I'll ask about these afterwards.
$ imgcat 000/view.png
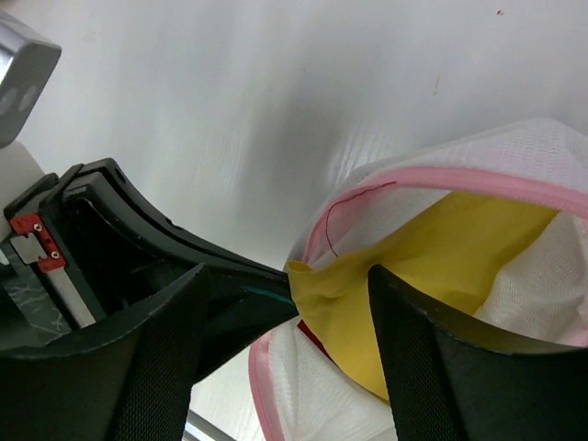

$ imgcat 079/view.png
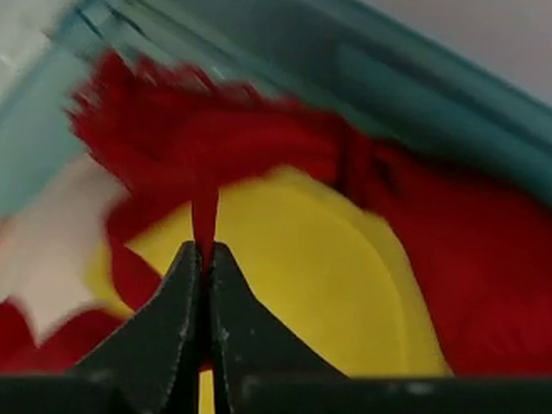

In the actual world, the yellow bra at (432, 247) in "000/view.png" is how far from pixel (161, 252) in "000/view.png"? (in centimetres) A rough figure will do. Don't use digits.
thirteen centimetres
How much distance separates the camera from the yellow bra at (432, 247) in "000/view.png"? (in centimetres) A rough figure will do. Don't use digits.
eighteen centimetres
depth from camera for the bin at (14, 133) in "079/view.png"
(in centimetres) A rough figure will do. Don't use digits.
thirty-two centimetres
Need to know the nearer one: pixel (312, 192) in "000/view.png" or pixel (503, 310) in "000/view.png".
pixel (503, 310) in "000/view.png"
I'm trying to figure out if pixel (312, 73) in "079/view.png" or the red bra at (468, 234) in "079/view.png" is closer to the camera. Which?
the red bra at (468, 234) in "079/view.png"
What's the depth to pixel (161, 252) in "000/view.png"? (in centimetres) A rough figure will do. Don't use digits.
fourteen centimetres
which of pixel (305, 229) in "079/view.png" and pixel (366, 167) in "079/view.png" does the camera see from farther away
pixel (366, 167) in "079/view.png"
